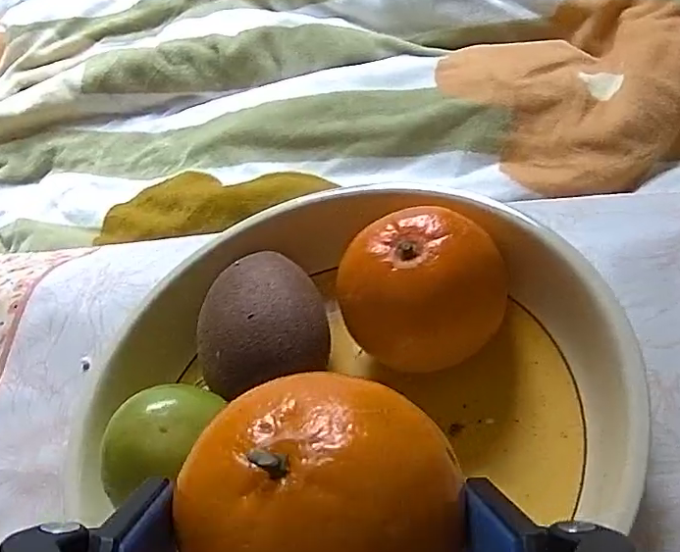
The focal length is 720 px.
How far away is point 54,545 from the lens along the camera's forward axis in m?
0.092

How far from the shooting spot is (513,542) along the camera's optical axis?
3.97 inches

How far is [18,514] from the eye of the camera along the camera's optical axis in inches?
11.22

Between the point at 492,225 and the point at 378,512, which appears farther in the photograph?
the point at 492,225

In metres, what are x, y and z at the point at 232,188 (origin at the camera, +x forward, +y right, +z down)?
(0.642, -0.095, -0.078)

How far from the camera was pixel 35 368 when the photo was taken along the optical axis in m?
0.336

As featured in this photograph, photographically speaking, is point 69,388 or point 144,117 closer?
point 69,388

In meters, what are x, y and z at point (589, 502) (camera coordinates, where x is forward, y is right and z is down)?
(0.206, 0.076, 0.068)

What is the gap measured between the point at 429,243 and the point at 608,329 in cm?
6.6

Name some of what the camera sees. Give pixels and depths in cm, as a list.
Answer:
- kiwi (263, 326): 25.6 cm
- orange (420, 291): 23.7 cm
- green apple (150, 433): 22.1 cm
- bowl (616, 316): 22.2 cm

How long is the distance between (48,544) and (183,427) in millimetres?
130

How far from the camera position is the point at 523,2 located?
2.181ft

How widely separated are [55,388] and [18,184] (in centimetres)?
56.3

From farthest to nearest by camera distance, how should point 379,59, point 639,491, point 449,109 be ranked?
point 379,59
point 449,109
point 639,491

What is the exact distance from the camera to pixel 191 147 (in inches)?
27.95

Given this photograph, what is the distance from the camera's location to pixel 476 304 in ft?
0.788

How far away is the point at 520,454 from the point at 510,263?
0.069 m

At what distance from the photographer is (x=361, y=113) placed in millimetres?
628
